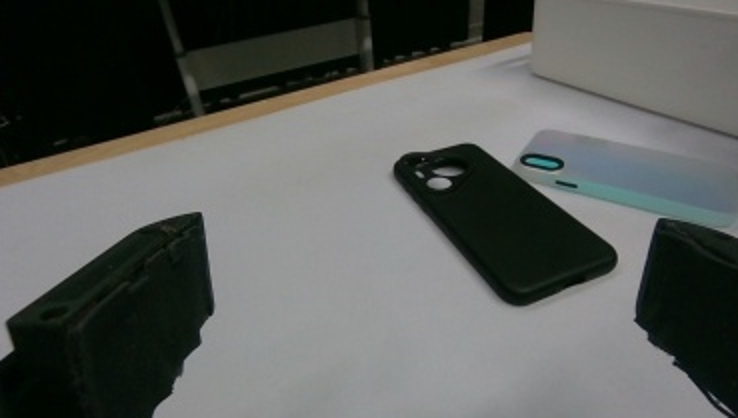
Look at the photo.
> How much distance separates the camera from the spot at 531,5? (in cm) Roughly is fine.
Around 134 centimetres.
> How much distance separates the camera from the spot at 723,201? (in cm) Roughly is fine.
Around 28 centimetres.
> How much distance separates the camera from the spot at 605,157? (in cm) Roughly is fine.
Around 34 centimetres.
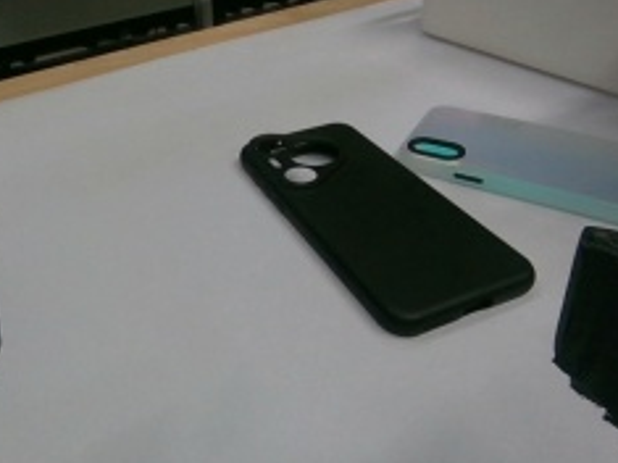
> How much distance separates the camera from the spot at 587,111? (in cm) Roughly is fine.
Around 41 centimetres.
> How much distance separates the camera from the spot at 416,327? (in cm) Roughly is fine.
Around 24 centimetres.
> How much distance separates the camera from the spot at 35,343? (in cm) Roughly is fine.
Around 22 centimetres.
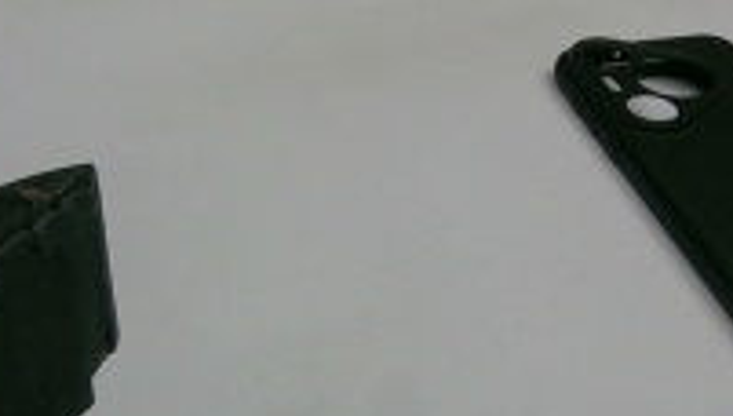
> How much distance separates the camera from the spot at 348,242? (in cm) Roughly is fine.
Around 23 centimetres.
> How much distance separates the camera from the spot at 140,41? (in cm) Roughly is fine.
Around 33 centimetres.
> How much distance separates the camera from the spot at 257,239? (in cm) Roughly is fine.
Around 24 centimetres.
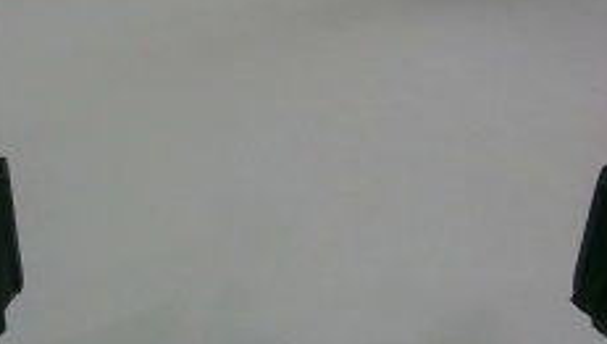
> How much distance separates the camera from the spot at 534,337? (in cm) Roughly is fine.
Around 19 centimetres.
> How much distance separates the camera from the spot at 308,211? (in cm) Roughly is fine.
Around 22 centimetres.
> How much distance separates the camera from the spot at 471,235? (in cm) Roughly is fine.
Around 22 centimetres.
